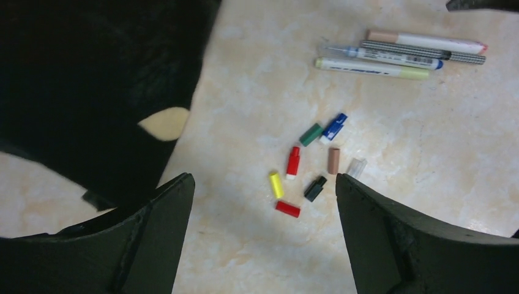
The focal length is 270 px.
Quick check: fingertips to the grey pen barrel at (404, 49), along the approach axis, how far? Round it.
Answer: 18 centimetres
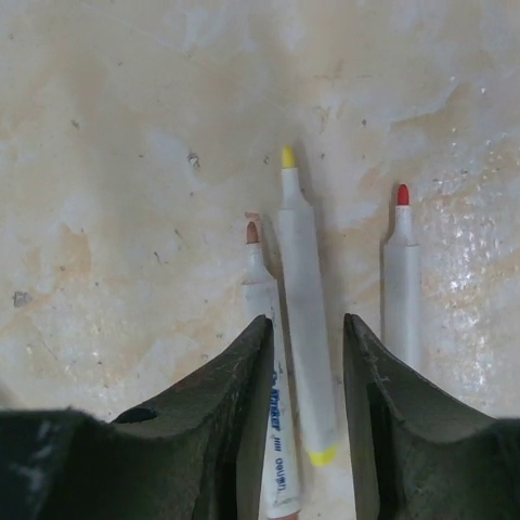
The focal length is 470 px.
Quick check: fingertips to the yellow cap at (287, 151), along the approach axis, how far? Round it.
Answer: 5 centimetres
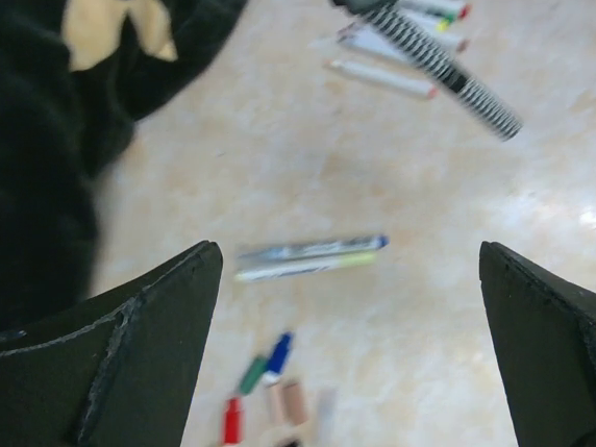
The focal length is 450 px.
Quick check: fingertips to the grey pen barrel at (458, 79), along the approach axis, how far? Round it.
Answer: 6 centimetres
